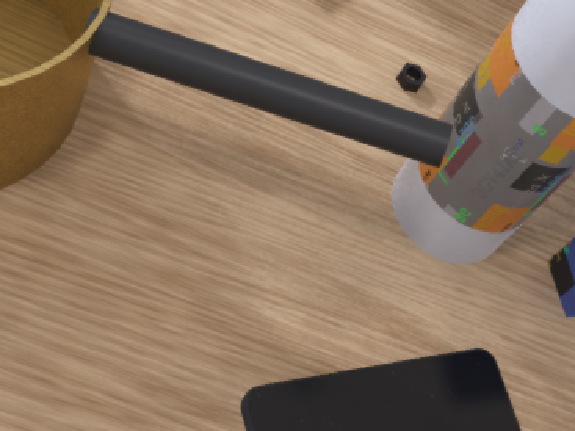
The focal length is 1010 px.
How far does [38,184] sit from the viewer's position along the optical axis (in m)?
0.535

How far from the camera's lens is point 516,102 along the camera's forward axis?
0.479m

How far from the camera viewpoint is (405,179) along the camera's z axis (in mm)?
584

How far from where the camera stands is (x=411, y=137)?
469 mm
